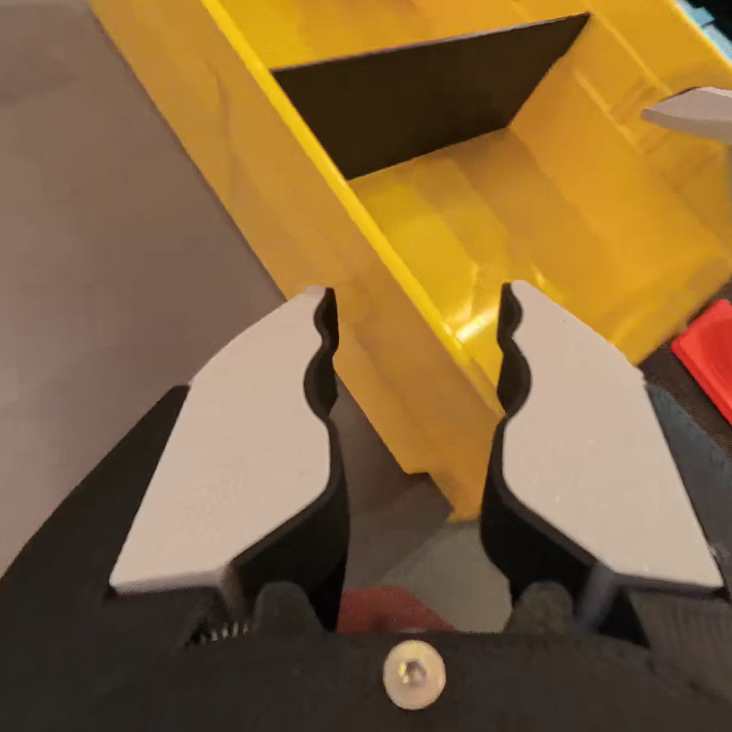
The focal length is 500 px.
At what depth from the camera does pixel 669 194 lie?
0.239m

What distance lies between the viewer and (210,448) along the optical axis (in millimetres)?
83

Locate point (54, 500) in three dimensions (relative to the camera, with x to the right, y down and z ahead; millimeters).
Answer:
(-96, 41, 173)

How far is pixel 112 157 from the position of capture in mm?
218

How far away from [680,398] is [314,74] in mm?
1315

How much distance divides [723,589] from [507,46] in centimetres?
22.7

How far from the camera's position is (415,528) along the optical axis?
19.9 centimetres

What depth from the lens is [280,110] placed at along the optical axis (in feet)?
0.398

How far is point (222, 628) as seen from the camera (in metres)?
0.070

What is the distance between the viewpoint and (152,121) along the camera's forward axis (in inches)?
9.04

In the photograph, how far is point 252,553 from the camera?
68 mm

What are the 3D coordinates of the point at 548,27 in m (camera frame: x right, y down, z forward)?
(0.085, -0.157, 0.211)

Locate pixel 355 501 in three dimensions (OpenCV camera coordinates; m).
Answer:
(-0.002, 0.050, 0.196)

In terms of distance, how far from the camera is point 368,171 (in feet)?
0.792
